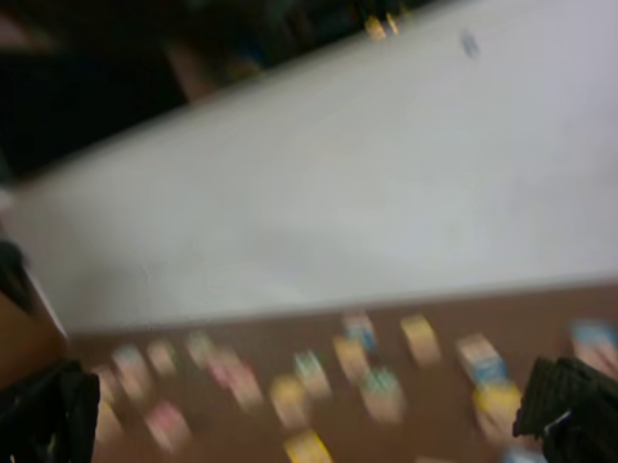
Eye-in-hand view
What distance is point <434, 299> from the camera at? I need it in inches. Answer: approx. 25 inches
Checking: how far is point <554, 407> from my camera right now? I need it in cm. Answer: approx. 8 centimeters
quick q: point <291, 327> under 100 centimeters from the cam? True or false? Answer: true
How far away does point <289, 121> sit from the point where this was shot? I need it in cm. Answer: approx. 64 centimeters
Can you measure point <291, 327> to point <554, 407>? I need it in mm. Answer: approx. 633 millimeters
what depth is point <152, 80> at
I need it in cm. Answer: approx. 71 centimeters
